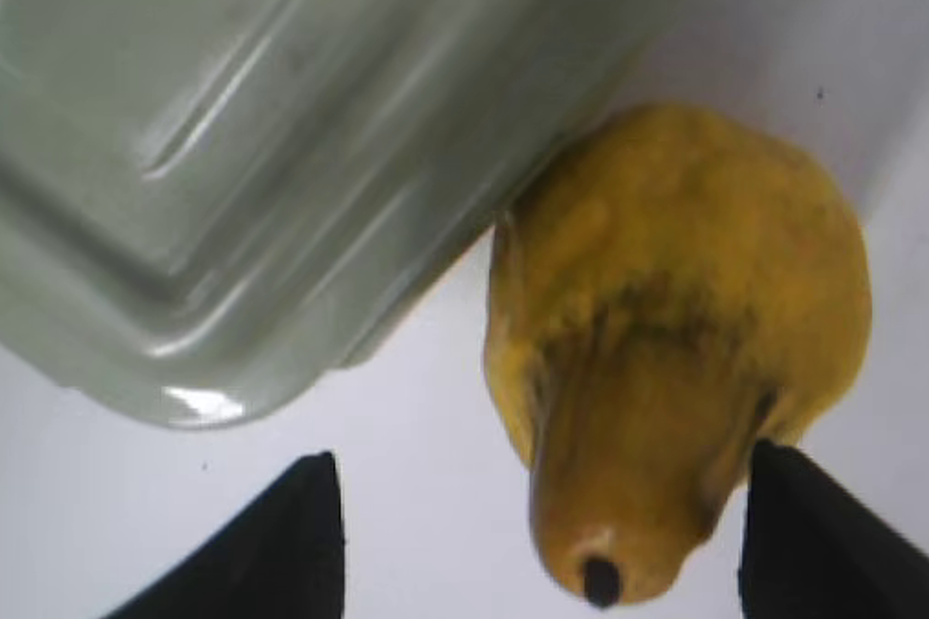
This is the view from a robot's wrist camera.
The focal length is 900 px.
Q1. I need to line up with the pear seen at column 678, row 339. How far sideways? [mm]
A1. 19 mm to the right

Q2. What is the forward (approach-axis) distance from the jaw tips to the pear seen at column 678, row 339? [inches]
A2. 0.5 in

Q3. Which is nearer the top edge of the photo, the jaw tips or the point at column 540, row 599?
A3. the jaw tips

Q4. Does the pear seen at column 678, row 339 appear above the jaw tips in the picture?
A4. yes

